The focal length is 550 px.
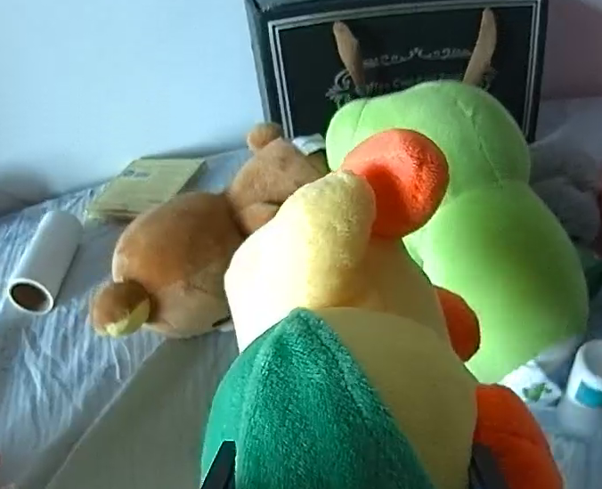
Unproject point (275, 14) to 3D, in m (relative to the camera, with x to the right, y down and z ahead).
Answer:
(-0.025, -0.198, 0.443)

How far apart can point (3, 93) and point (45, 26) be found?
9.3cm

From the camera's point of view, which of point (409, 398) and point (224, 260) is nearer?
point (409, 398)

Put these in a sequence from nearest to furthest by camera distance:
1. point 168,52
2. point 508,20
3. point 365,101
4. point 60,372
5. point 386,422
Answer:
point 386,422 < point 365,101 < point 60,372 < point 508,20 < point 168,52

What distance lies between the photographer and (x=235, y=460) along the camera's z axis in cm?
9.8

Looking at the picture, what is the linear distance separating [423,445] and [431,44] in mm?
447

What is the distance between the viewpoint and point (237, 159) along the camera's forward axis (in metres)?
0.605

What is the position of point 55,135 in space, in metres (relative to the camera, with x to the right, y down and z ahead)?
(-0.289, -0.133, 0.594)

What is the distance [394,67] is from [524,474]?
1.427ft

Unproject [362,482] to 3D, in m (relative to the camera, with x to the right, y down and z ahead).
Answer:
(0.010, 0.042, 0.090)

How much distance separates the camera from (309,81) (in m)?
0.480

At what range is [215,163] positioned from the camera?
608 mm

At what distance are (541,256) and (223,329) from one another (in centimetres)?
22.9

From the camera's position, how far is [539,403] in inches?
11.37

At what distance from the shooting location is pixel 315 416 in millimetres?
96

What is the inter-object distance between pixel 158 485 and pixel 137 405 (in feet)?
0.216

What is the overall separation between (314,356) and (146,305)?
0.256 metres

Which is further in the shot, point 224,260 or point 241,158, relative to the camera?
point 241,158

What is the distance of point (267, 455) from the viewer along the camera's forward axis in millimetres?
95

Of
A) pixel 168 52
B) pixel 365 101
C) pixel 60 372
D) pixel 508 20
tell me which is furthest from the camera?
pixel 168 52

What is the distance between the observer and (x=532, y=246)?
0.945 ft

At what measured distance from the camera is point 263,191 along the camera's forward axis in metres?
0.363

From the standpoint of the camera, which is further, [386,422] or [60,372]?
[60,372]
